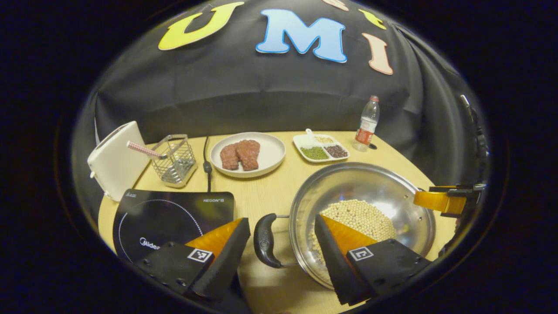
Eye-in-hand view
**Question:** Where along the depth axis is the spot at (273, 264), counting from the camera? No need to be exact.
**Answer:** Approx. 10 centimetres.

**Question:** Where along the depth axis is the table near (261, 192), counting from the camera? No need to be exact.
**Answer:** Approx. 29 centimetres.

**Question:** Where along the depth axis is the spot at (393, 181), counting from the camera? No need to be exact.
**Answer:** Approx. 21 centimetres.

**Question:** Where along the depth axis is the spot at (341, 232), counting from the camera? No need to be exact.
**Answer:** Approx. 10 centimetres.

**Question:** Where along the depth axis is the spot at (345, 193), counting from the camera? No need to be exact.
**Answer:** Approx. 24 centimetres.

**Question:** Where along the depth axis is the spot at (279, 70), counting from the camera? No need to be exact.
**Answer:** Approx. 40 centimetres.

